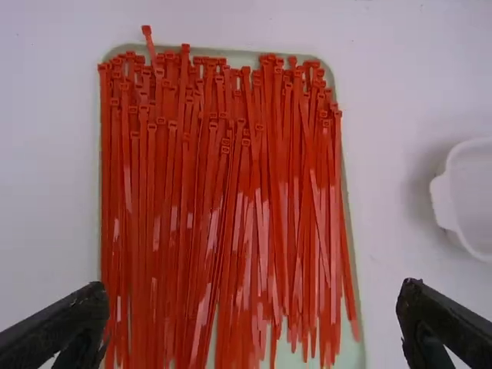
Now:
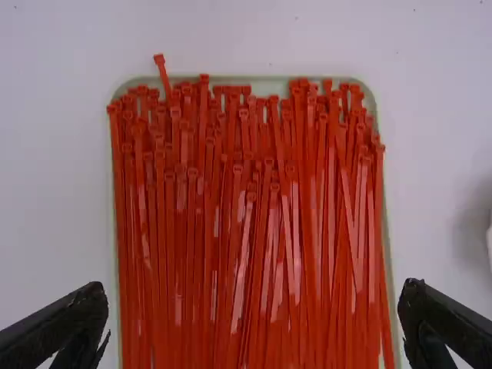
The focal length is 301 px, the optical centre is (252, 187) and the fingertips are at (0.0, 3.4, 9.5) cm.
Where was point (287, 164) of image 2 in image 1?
[258, 124]
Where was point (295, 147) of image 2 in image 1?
[264, 110]
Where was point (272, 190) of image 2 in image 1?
[244, 144]
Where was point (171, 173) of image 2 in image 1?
[154, 124]
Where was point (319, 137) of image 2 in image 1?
[285, 101]
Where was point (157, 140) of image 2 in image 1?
[141, 96]
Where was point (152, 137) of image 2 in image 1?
[137, 94]
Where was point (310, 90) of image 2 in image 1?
[277, 63]
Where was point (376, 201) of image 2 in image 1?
[335, 157]
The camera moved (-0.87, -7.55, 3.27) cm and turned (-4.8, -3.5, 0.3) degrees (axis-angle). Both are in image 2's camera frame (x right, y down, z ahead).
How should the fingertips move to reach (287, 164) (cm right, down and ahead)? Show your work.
In image 1: (258, 124)
Lens distortion: small
With the camera's turn undone = (258, 124) rotated by (4.8, 3.5, -0.3) degrees = (276, 97)
Shift in y = 97 − 164 = -67 px
Pixels from centre = 97 − 187 = -90 px
Depth = (focal length × move down − pixels from centre × move ahead) / shift = (301 × (-7.55) − (-90) × 3.27) / (-67) = (-2272.55 − (-294.3)) / (-67) = -1978.25 / (-67) = 29.5 cm
Right of the camera = (x − centre x) × depth / focal length = (287 − 252) × 29.5 / 301 = 3.4 cm
Down from the camera = (y − centre y) × depth / focal length = (164 − 187) × 29.5 / 301 = -2.3 cm
Offset = (right, down, depth) − fingertips = (3.4, -2.3, 29.5) − (0.0, 3.4, 9.5) = (3.4, -5.7, 20.0) cm
Would the fingertips close on that exact spot? no
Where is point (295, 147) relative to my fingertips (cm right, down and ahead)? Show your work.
In image 1: (264, 110)
Lens distortion: small
With the camera's turn undone = (264, 110) rotated by (4.8, 3.5, -0.3) degrees = (283, 82)
Shift in y = 82 − 147 = -65 px
Pixels from centre = 82 − 187 = -105 px
Depth = (focal length × move down − pixels from centre × move ahead) / shift = (301 × (-7.55) − (-105) × 3.27) / (-65) = (-2272.55 − (-343.35)) / (-65) = -1929.2 / (-65) = 29.7 cm
Right of the camera = (x − centre x) × depth / focal length = (295 − 252) × 29.7 / 301 = 4.2 cm
Down from the camera = (y − centre y) × depth / focal length = (147 − 187) × 29.7 / 301 = -3.9 cm
Offset = (right, down, depth) − fingertips = (4.2, -3.9, 29.7) − (0.0, 3.4, 9.5) = (4.2, -7.3, 20.2) cm
Would the fingertips close on that exact spot? no
